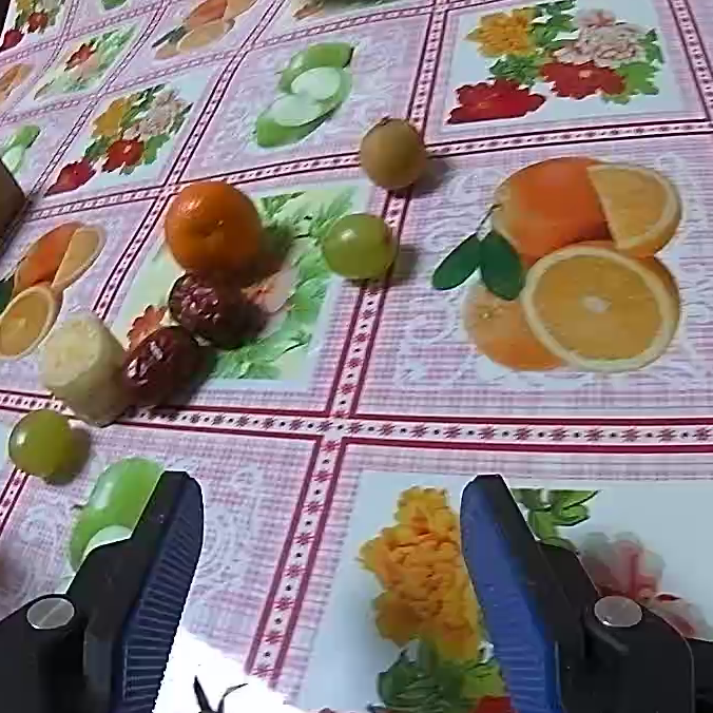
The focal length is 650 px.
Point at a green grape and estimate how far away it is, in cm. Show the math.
Pixel: (358, 245)
Opposite edges: (321, 246), (396, 246)
Apparent size = 396 - 321 = 75 px
True size: about 2.5 cm
Distance = focal length * true size / apparent size = 650 * 2.5 / 75 = 21.7 cm
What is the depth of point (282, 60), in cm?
34.4
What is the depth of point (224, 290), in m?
0.220
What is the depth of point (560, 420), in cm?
16.0
